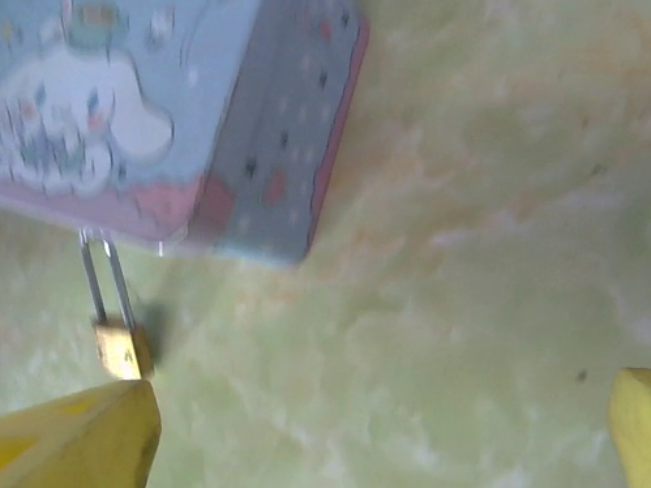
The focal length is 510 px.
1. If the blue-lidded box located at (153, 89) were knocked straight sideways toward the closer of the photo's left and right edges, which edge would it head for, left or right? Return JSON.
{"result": "left"}
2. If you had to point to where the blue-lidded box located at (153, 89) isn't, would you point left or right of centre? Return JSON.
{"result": "right"}
